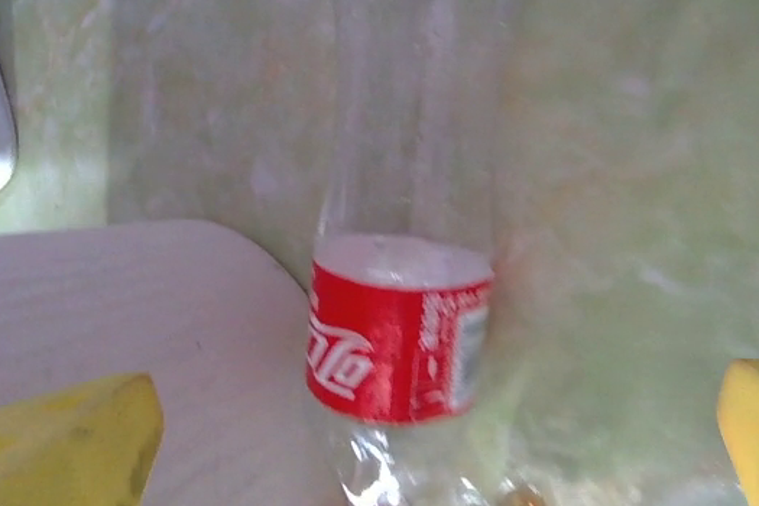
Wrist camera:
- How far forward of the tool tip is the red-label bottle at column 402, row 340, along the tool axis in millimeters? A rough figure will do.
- Around 65 millimetres to go.
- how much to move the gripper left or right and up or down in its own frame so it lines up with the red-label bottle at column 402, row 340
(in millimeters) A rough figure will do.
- It's 9 millimetres left and 45 millimetres down.
